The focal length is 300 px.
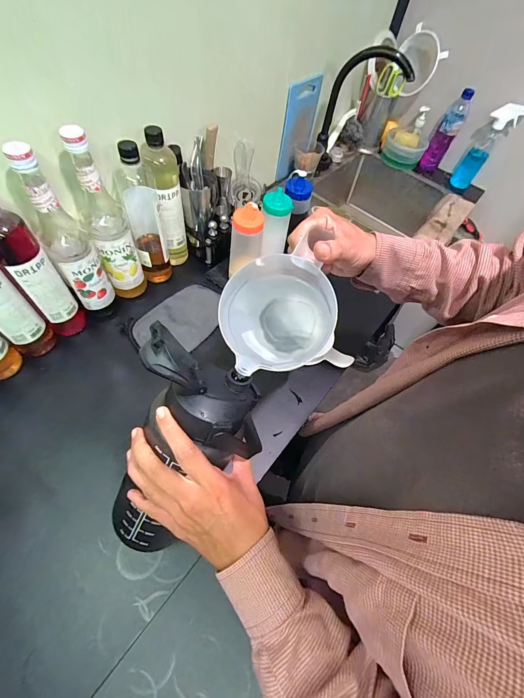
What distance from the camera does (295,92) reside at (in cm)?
78.7

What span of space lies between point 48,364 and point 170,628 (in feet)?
1.598

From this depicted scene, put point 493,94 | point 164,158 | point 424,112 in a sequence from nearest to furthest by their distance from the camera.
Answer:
point 164,158 < point 493,94 < point 424,112

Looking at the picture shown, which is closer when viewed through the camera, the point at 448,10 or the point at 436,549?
the point at 436,549

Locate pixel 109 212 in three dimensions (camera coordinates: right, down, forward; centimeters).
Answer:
(-27.8, -24.9, 55.4)

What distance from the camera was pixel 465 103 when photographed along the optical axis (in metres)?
0.961

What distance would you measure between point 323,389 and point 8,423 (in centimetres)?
56.1

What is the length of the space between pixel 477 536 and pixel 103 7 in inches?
48.04

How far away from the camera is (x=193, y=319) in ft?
2.113

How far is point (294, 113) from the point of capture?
33.02 inches

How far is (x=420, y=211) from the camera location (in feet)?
3.756

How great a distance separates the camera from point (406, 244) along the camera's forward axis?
36.9 centimetres

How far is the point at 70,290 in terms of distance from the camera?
0.555 m

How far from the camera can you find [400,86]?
96.0cm

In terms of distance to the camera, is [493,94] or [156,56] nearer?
[493,94]

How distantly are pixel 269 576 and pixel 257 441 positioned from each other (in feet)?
0.436

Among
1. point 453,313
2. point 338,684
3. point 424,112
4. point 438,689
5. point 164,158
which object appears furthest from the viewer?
point 424,112

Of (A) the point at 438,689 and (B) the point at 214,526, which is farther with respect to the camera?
(B) the point at 214,526

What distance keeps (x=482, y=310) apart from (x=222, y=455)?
14.06 inches

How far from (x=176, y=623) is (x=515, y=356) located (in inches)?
19.75

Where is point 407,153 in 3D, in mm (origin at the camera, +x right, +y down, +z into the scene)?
(503, -673, 1052)

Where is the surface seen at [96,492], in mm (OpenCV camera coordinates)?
(-260, 225, 478)

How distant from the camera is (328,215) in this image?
34.1 centimetres
